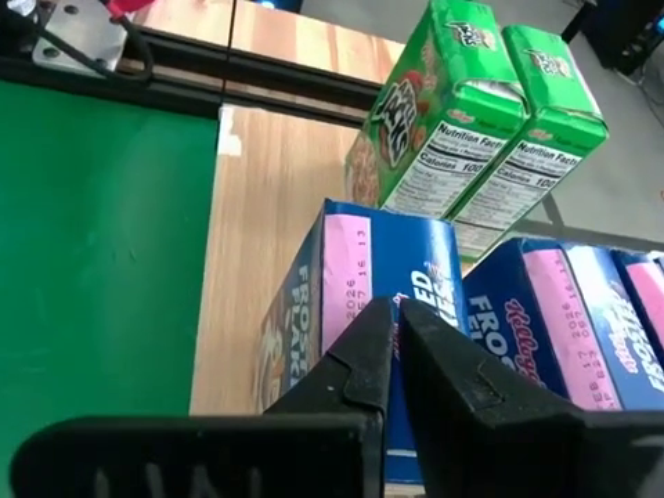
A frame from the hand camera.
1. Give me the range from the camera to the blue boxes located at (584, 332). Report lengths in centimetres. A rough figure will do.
approx. 12 centimetres
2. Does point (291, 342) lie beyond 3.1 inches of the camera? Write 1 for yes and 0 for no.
1
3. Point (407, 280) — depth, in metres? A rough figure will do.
approx. 0.11 metres
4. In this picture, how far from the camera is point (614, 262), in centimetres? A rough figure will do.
approx. 15 centimetres
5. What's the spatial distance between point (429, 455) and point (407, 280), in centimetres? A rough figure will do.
approx. 5 centimetres
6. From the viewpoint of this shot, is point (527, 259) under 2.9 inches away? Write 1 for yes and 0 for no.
0
